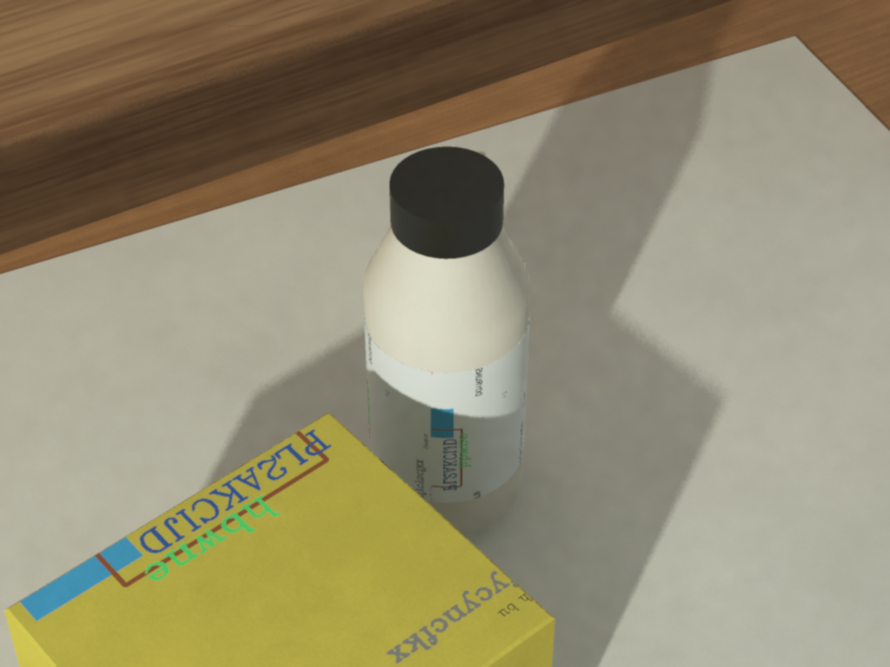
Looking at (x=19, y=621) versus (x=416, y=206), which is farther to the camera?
(x=416, y=206)

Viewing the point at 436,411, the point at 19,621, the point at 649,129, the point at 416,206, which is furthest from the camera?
the point at 649,129

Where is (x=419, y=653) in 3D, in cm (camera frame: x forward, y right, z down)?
(44.6, -0.6, 7.5)

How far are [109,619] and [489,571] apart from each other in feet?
0.301

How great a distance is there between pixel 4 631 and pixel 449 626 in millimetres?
154

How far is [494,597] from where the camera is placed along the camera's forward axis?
457 mm

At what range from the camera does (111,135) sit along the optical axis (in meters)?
1.009

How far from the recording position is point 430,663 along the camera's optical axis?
44.4 centimetres

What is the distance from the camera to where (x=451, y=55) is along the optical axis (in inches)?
43.13

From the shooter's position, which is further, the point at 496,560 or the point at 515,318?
the point at 496,560

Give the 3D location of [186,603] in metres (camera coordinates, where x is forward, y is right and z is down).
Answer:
(0.456, -0.062, 0.065)

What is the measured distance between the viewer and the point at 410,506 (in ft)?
1.566

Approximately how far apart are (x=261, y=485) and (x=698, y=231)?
232mm

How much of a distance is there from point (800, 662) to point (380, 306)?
15.4 centimetres

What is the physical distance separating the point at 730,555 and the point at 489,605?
125mm

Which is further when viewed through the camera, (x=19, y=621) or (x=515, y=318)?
(x=515, y=318)

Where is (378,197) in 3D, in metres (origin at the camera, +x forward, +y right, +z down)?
(0.669, -0.023, -0.048)

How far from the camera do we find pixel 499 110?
70.6 cm

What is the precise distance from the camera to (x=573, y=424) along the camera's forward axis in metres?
0.594

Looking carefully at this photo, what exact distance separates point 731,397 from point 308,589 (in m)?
0.193

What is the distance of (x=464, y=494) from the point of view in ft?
1.807

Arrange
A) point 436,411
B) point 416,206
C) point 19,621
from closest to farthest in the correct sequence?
point 19,621 < point 416,206 < point 436,411

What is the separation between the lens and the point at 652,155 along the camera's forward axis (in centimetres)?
68.6
